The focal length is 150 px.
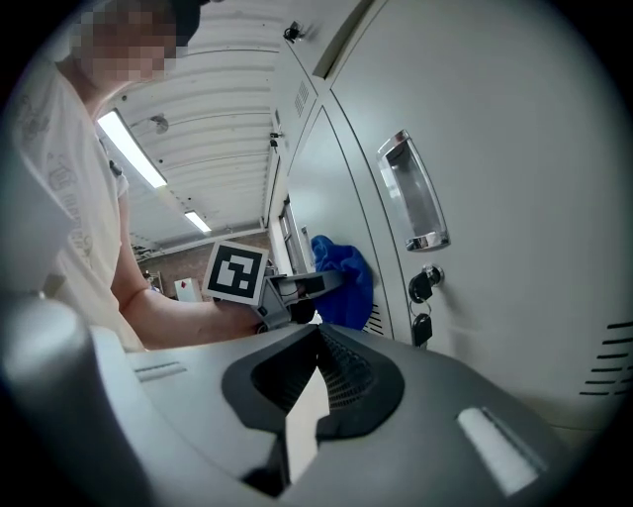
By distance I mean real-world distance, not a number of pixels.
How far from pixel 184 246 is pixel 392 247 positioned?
16.073 ft

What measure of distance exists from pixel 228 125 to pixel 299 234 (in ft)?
6.251

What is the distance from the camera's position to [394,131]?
108mm

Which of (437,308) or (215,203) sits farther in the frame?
(215,203)

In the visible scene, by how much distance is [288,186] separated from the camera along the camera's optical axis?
1.432 ft

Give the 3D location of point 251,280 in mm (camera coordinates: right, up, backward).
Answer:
(-74, -32, -155)

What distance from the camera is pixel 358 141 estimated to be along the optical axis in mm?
150

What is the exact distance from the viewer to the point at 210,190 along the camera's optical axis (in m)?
2.248

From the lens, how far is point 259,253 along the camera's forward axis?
16.5cm

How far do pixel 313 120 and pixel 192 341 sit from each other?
392 millimetres

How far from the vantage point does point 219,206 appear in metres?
2.836

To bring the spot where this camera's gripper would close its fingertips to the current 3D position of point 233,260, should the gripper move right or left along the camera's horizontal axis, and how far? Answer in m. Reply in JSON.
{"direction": "left", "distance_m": 0.088}

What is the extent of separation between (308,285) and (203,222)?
3803mm

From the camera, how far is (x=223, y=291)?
0.143 meters

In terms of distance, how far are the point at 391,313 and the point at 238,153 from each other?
8.194ft

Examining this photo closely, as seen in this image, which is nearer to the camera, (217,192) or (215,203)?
(217,192)

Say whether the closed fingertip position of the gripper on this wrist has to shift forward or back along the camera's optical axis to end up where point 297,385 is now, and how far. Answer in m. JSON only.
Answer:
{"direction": "back", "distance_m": 0.029}

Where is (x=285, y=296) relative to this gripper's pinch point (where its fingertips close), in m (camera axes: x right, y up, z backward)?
(-0.035, -0.003, -0.073)

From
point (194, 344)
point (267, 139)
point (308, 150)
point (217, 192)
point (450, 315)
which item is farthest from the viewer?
point (217, 192)

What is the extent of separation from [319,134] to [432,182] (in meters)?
0.206

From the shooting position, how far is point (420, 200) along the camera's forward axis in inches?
4.27

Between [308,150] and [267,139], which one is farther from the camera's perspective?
[267,139]

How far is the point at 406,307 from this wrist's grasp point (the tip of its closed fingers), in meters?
0.110

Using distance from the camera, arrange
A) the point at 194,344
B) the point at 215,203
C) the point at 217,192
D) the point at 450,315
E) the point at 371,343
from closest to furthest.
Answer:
the point at 371,343 < the point at 450,315 < the point at 194,344 < the point at 217,192 < the point at 215,203

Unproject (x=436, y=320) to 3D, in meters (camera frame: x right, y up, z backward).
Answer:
(0.112, -0.065, -0.113)

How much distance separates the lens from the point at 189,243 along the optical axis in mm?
3339

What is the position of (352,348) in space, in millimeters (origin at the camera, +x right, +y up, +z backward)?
(18, -52, -72)
